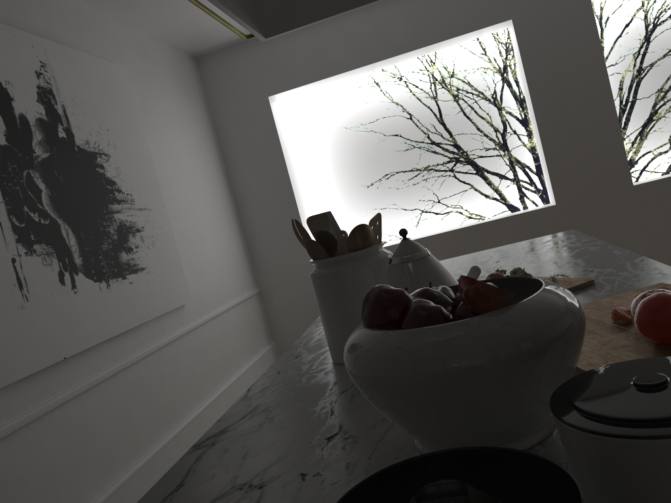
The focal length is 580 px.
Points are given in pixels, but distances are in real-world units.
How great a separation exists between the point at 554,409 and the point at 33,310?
2030 mm

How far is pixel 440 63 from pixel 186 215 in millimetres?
2218

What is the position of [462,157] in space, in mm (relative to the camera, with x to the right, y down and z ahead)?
(956, -709, 4380)

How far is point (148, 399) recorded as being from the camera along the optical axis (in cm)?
268

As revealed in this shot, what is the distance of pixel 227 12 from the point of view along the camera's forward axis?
48.6 inches

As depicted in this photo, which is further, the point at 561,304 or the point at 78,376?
the point at 78,376

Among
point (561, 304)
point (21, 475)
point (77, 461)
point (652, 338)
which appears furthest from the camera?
point (77, 461)

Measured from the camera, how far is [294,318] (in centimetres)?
436

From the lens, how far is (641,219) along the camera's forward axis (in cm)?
381

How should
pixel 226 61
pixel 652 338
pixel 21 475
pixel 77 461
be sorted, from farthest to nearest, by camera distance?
pixel 226 61, pixel 77 461, pixel 21 475, pixel 652 338

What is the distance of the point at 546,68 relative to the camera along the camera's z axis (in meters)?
3.82

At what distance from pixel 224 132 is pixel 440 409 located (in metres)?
3.98

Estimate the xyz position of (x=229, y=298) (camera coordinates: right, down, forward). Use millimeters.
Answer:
(-698, 307, 3811)

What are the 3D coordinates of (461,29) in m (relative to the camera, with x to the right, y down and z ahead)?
(0.84, -1.49, 3.89)

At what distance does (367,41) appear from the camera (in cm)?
402

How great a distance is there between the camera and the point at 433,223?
4.48 m

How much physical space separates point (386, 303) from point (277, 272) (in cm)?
374

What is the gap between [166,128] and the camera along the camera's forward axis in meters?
3.53

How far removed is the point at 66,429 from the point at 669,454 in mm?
2192

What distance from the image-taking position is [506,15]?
3826 mm

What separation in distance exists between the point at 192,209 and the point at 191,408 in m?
1.23

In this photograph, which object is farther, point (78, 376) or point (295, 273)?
point (295, 273)

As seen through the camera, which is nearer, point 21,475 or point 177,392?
point 21,475
